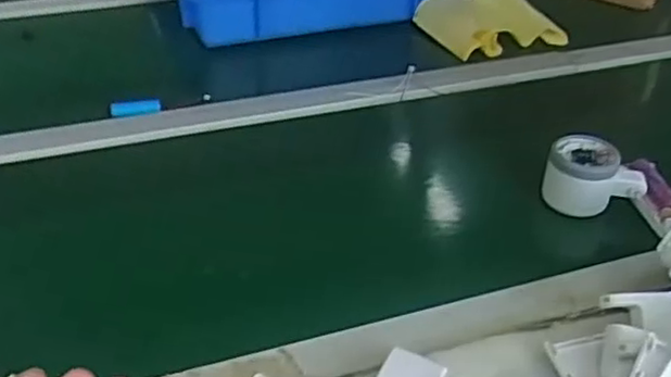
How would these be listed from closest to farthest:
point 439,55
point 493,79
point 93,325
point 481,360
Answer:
point 481,360
point 93,325
point 493,79
point 439,55

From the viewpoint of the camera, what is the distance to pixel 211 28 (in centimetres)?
88.3

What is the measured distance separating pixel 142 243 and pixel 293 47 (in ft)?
1.119

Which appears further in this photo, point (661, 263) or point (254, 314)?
point (254, 314)

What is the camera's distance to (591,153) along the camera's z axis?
64.2 centimetres

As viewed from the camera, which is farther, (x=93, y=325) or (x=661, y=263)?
(x=93, y=325)

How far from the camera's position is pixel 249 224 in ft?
2.574

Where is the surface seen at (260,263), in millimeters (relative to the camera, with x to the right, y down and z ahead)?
(-79, 79, 782)

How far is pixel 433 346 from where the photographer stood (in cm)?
51.3

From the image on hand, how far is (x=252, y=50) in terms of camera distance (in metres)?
0.952

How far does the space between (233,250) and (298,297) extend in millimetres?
83

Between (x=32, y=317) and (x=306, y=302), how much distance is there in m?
0.272

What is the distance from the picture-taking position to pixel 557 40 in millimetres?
918

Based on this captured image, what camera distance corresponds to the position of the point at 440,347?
51.3cm

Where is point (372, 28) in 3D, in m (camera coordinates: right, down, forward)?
(0.048, -0.206, 0.964)

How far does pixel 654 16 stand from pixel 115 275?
853 mm

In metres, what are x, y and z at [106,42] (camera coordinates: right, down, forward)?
(-0.286, -0.182, 0.935)

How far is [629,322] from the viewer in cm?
51.2

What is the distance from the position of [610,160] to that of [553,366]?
0.219 m

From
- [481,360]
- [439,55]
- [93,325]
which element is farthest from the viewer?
[439,55]

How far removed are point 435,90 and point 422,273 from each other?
0.201 meters

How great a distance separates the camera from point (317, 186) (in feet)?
2.573
